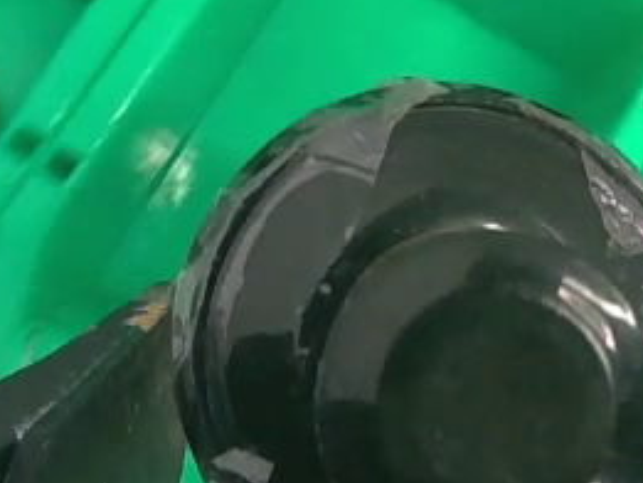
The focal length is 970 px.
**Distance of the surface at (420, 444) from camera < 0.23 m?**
Yep

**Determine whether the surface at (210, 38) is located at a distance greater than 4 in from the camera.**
Yep

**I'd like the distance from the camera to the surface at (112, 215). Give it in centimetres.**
26.7 cm from the camera.

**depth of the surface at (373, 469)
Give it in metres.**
The surface at (373, 469) sits about 0.101 m away.

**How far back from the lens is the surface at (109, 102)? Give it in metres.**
The depth is 0.224 m.

